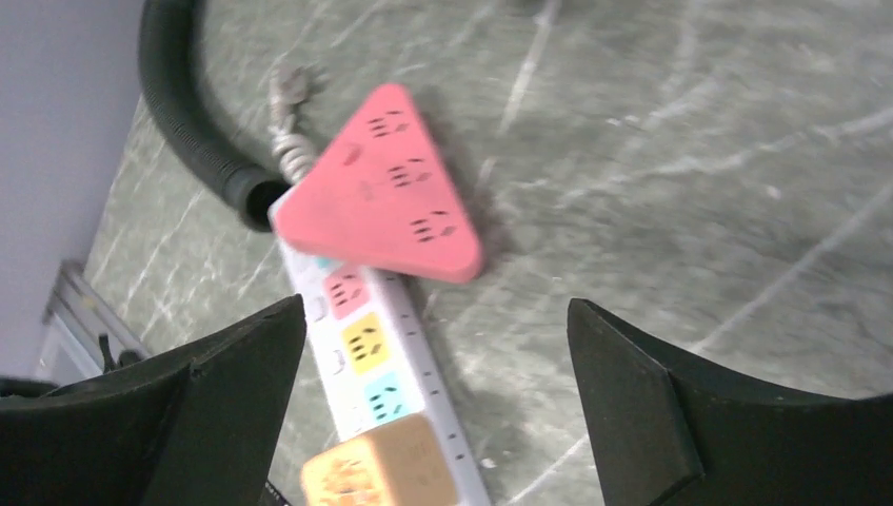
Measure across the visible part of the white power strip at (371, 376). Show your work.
True size ≈ 8.2 cm
Endpoints: (326, 395), (431, 353)
Size in pixels = √((431 − 326)² + (395 − 353)²) = 113 px
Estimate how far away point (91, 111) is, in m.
0.550
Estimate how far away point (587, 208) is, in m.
0.279
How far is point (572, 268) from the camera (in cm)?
27.9
